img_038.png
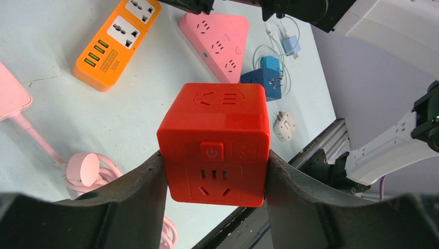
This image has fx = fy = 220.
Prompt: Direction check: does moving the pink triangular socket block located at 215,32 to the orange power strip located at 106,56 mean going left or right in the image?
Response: left

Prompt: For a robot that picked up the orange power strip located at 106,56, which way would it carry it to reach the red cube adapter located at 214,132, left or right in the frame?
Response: right

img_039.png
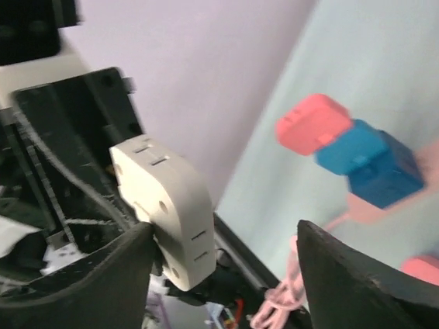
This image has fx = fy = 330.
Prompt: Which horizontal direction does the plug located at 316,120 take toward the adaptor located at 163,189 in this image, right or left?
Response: left

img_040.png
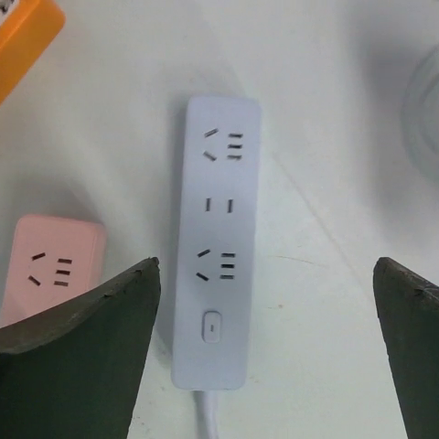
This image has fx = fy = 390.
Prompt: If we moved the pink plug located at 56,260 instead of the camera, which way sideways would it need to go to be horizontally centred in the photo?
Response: right

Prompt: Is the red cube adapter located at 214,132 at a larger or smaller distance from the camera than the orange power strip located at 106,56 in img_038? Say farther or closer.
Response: closer

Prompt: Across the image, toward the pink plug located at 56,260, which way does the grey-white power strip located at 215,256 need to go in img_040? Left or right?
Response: left

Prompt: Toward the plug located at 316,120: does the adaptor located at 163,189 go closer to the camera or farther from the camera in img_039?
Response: farther

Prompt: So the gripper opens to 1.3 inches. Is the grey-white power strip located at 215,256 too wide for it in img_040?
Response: yes

